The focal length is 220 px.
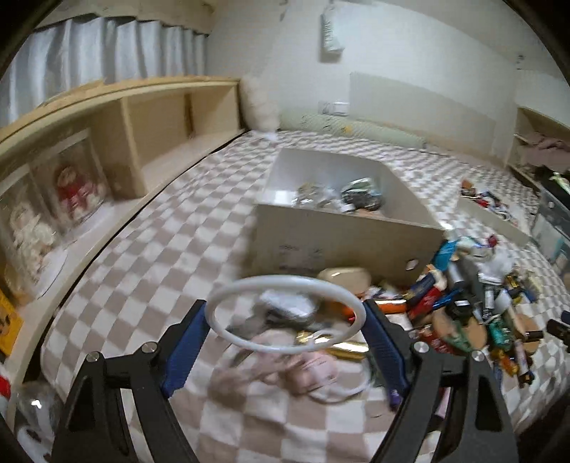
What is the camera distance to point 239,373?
0.193 m

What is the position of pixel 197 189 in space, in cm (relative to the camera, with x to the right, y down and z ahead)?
(-21.7, -13.7, 51.4)

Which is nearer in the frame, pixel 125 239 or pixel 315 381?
pixel 315 381

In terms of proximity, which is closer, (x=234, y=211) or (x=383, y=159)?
(x=234, y=211)

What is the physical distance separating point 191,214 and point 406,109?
4.480ft

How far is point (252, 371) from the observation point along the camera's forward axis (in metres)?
0.196

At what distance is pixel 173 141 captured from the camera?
0.841m

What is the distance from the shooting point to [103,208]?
387 mm

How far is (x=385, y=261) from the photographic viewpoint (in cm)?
28.0

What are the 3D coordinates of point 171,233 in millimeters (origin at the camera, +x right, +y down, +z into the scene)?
(-207, -20, 372)

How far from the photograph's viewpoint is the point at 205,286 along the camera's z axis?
282 millimetres

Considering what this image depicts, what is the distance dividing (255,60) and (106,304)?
1.408 meters

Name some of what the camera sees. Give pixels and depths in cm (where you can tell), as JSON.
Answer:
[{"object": "white ring", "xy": [285, 313]}, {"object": "pink cord", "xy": [285, 367]}, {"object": "checked bedspread", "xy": [149, 256], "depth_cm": 31.8}, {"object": "white box", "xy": [341, 231], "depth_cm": 25.8}]

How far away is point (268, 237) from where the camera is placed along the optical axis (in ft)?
0.904

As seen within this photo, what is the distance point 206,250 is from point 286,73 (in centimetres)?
123.3

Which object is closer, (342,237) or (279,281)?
(279,281)

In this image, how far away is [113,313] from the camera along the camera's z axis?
0.736ft

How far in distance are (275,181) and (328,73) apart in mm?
1038
